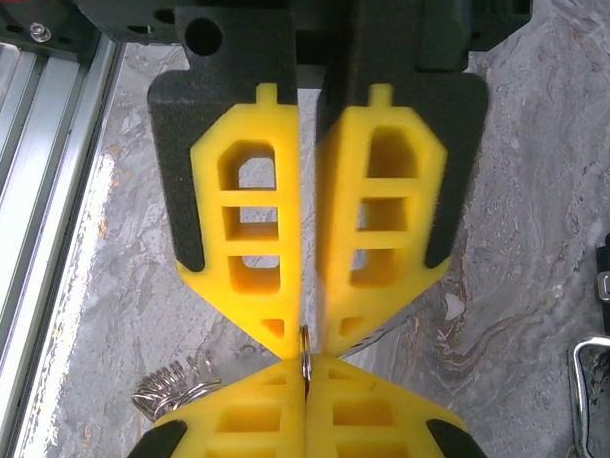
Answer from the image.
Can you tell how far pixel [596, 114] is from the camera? Pixel [596, 114] sits about 0.418 meters away.
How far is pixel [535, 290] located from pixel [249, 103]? That's roughly 0.354 meters.
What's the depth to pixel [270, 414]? Depth: 0.071 meters.
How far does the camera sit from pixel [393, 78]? Roughly 0.068 meters.
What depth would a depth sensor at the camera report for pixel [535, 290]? It's roughly 0.341 meters from the lens.
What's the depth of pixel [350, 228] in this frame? Close to 0.079 meters.
